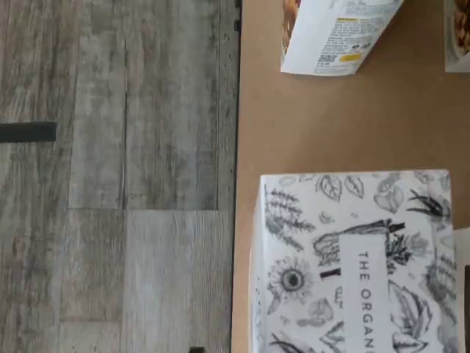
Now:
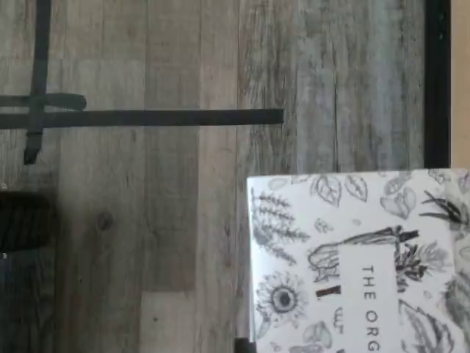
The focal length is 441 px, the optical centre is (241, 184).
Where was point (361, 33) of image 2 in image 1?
[162, 30]
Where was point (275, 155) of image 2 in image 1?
[42, 182]
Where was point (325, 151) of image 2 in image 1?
[109, 177]
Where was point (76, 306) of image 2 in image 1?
out of view
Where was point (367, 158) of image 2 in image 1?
[164, 186]
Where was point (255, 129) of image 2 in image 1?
[19, 149]
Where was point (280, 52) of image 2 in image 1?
[57, 52]
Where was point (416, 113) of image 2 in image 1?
[229, 129]
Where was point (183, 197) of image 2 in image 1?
out of view
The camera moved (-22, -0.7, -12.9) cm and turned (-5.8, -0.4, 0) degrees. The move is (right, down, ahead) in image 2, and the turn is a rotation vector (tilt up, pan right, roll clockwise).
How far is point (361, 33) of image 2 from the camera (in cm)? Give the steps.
Match in image 1: (162, 30)
Lens distortion: small
Corrected for the turn = (162, 30) rotated by (5.8, 0.4, 0) degrees = (162, -22)
Disparity in x = 162 - 361 = -199 px
Pixels from centre = 162 - 241 = -79 px
Depth = (focal length * move right - pixels from centre * move ahead) / disparity = (441 * (-22) - (-79) * (-12.9)) / (-199) = (-9702 - 1019.1) / (-199) = -10721.1 / (-199) = 53.9 cm
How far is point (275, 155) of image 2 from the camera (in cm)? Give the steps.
Match in image 1: (42, 182)
Lens distortion: small
Corrected for the turn = (42, 182) rotated by (5.8, 0.4, 0) degrees = (45, 137)
Disparity in x = 45 - 275 = -230 px
Pixels from centre = 45 - 241 = -196 px
Depth = (focal length * move right - pixels from centre * move ahead) / disparity = (441 * (-22) - (-196) * (-12.9)) / (-230) = (-9702 - 2528.4) / (-230) = -12230.4 / (-230) = 53.2 cm
